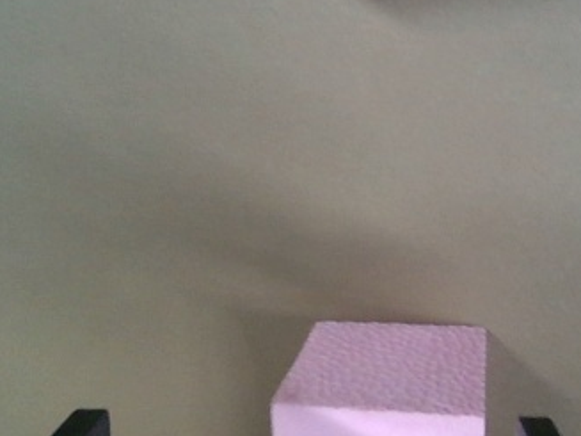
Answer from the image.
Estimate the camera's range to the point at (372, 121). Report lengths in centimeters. 22.4 cm
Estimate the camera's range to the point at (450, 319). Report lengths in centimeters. 23.7 cm
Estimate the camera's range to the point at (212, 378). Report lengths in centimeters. 26.8 cm
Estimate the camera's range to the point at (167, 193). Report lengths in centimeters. 25.1 cm
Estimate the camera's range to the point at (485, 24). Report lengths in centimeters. 20.7 cm
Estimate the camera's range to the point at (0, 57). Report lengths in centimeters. 25.3 cm
